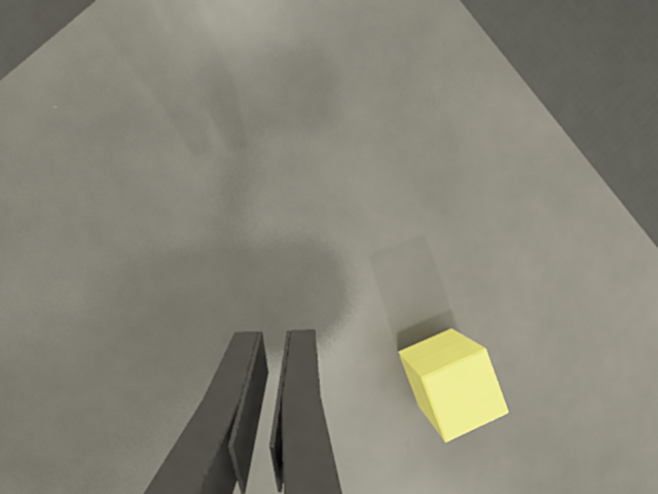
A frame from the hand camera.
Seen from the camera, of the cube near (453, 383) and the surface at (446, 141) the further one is the surface at (446, 141).
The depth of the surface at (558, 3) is 1.181 m.
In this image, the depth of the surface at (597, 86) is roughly 1.209 m.
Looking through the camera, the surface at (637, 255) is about 0.195 m away.
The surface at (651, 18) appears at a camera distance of 1.226 m.
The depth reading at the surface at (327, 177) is 0.172 m.
